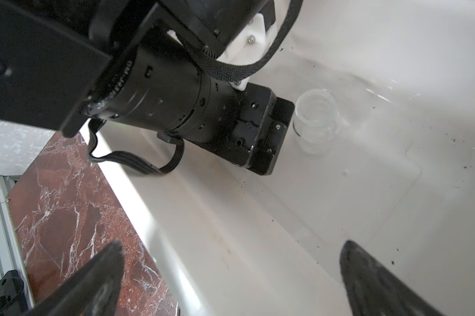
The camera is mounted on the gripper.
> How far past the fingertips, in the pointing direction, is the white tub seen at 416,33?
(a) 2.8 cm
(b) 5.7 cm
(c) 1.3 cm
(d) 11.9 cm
d
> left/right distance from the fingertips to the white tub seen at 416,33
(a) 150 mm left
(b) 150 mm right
b
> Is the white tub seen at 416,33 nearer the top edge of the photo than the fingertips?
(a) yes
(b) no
a
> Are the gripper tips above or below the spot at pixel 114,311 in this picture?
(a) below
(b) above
b
